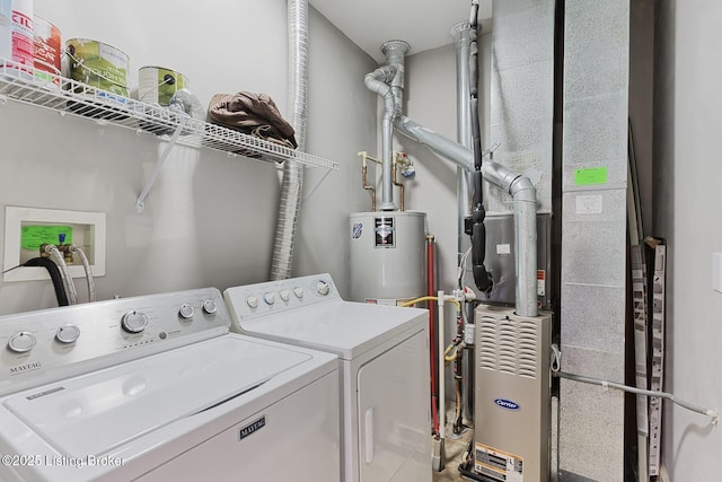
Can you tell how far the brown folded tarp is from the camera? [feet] 5.2 feet
